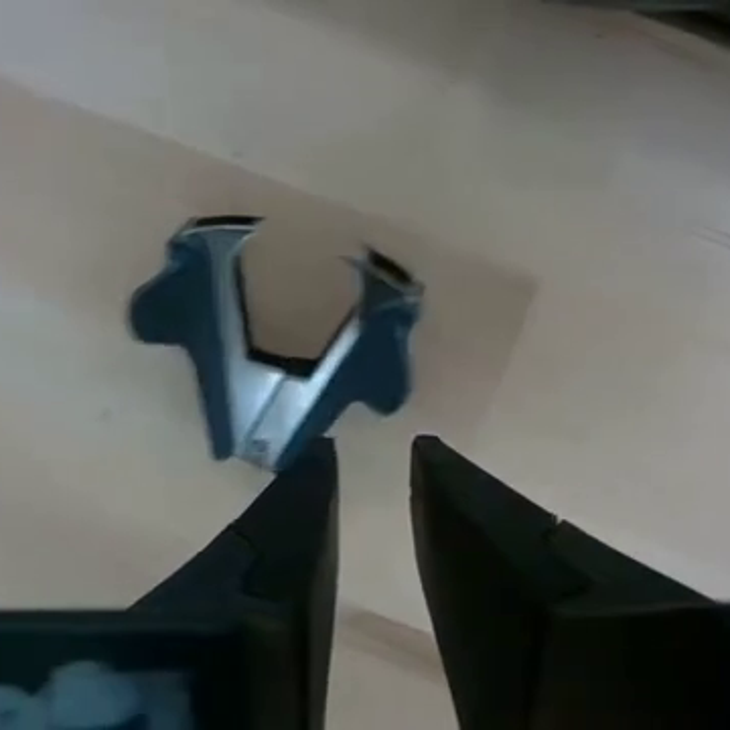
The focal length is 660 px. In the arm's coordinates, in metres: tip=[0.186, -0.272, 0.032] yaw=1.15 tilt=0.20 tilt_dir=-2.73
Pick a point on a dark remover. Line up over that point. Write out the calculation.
Dark remover: at (276, 366)
Going straight down, the gripper lands at: (396, 416)
Offset right in the picture ~ -0.024 m
Offset up in the picture ~ 0.011 m
Picture right, in the arm's axes = (cos(yaw), sin(yaw)) = (cos(1.15), sin(1.15)) = (0.408, 0.913)
Picture up, in the arm's axes = (-sin(yaw), cos(yaw)) = (-0.913, 0.408)
Move = offset right * picture right + offset up * picture up = -0.024 * (0.408, 0.913) + 0.011 * (-0.913, 0.408) = (-0.020, -0.017) m
Goal = tip + move = (0.186, -0.272) + (-0.020, -0.017) = (0.166, -0.289) m
Distance to move = sqrt((-0.020)**2 + (-0.017)**2) = 0.026 m
Lined up to begin with (within 0.02 m)? 0.026 >= 0.02, so no
